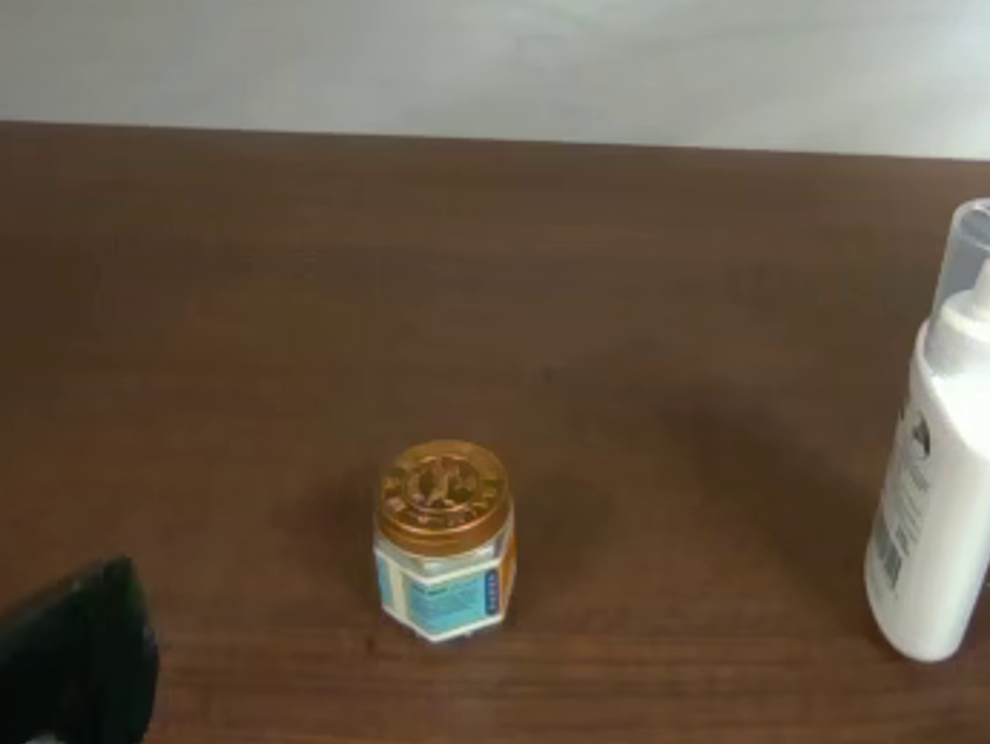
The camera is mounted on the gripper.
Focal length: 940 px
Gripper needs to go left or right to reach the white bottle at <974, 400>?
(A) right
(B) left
(A) right
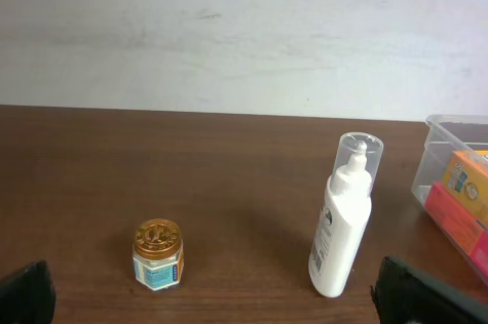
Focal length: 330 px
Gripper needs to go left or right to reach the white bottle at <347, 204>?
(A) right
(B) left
(A) right
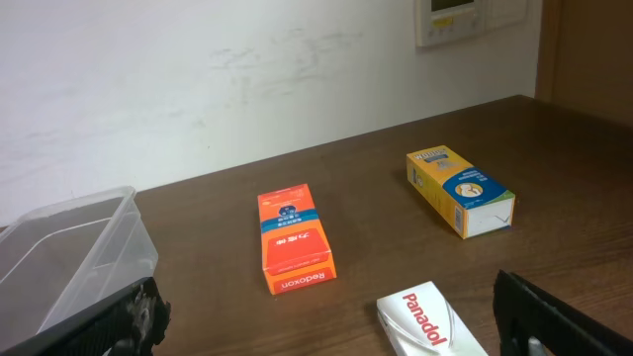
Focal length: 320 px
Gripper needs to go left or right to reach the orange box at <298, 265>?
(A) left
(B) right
(A) left
